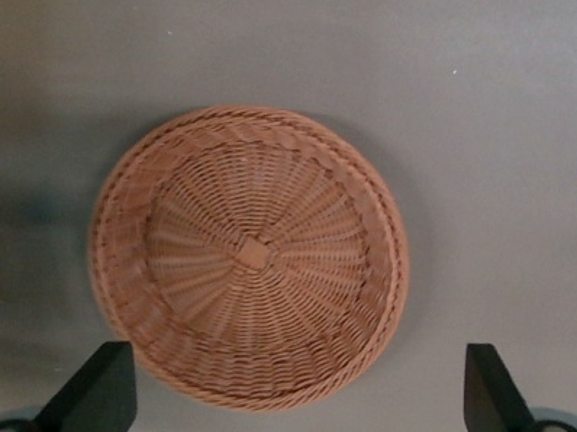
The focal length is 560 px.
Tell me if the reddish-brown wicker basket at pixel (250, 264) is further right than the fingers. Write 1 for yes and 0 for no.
0
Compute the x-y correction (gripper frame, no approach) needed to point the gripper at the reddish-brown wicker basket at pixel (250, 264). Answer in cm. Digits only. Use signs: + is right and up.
[-7.9, -10.1]
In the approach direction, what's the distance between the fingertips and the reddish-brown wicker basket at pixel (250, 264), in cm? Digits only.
37.3
